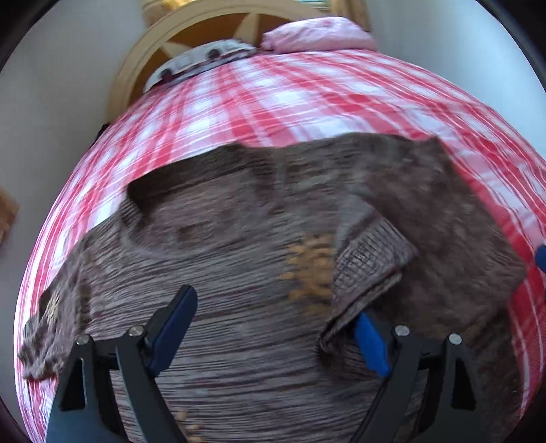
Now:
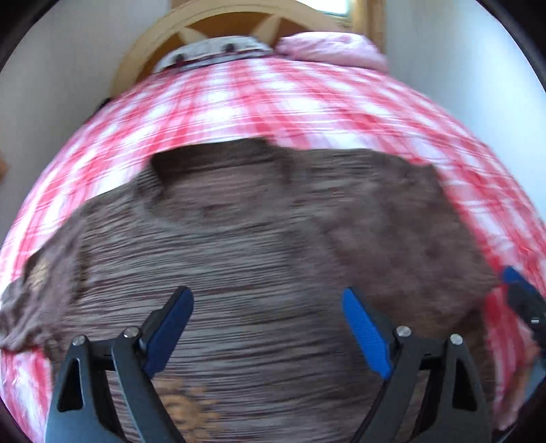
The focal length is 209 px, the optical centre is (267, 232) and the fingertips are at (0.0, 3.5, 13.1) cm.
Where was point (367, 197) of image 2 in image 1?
[360, 189]
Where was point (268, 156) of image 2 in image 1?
[241, 163]
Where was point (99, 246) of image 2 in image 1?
[96, 279]
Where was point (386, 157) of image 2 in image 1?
[377, 139]
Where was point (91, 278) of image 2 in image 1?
[92, 310]
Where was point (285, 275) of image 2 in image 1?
[265, 296]
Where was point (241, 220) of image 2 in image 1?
[216, 239]
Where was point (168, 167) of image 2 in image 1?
[144, 192]
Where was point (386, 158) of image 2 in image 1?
[377, 140]
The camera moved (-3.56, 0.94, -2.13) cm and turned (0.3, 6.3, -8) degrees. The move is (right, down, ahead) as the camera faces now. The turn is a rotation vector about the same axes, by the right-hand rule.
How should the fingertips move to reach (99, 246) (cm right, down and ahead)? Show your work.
In image 1: (96, 279)
Lens distortion: too large to triangulate
Depth by eye ≈ 16.6 cm
Right of the camera ≈ -17.6 cm
Down from the camera ≈ 1.6 cm
Offset = (right, down, depth) - fingertips = (-17.6, 1.6, 16.6) - (0.0, 3.5, 13.1) = (-17.6, -1.9, 3.5) cm
If I closed now, would that point be between the fingertips? no
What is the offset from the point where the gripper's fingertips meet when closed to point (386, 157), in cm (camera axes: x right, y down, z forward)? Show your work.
In image 1: (377, 139)
Lens distortion: too large to triangulate
Depth by eye ≈ 19.9 cm
Right of the camera ≈ 13.6 cm
Down from the camera ≈ -8.5 cm
Offset = (right, down, depth) - fingertips = (13.6, -8.5, 19.9) - (0.0, 3.5, 13.1) = (13.6, -12.0, 6.8) cm
If I closed now, would that point be between the fingertips? no
